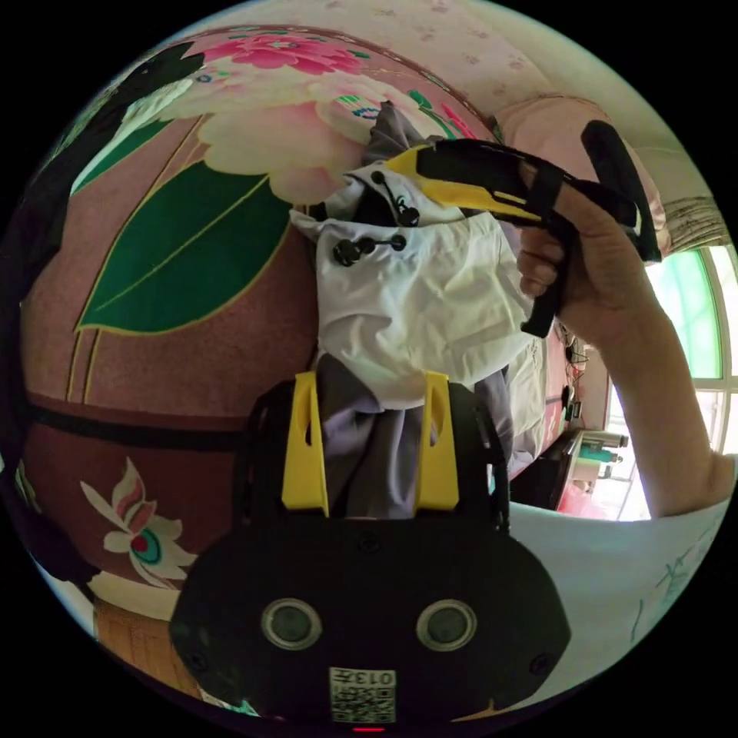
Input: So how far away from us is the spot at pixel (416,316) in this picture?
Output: 21 centimeters
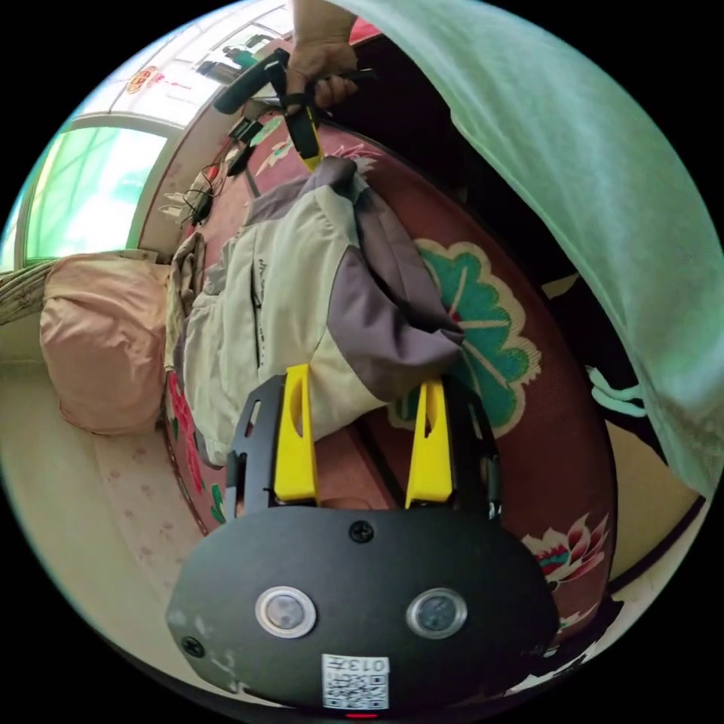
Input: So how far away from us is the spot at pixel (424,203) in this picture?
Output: 22 centimeters
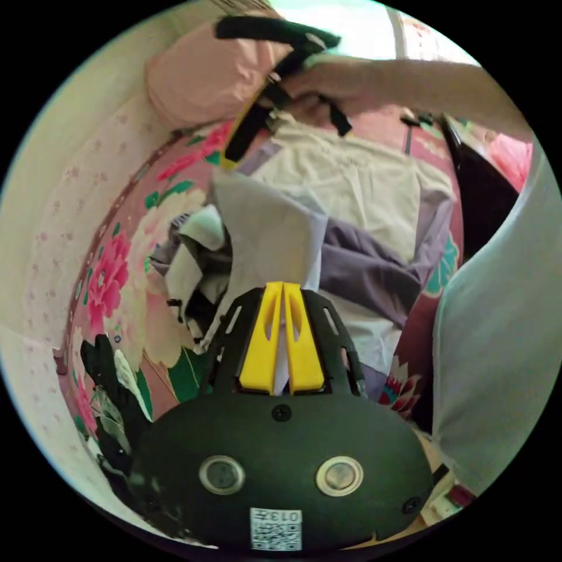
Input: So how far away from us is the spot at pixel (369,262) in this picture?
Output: 23 centimeters
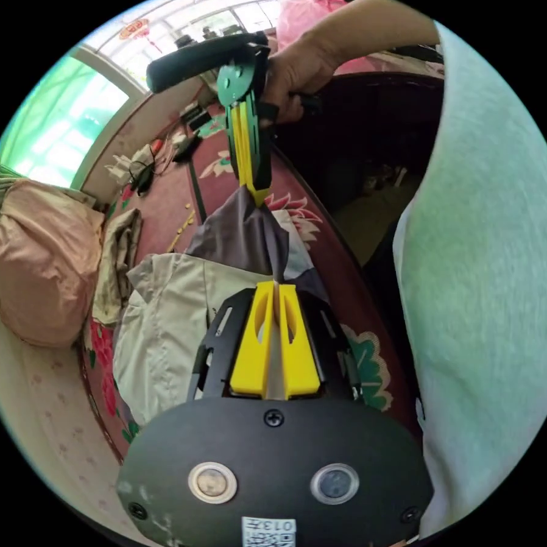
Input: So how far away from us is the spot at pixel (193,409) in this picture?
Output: 4 centimeters
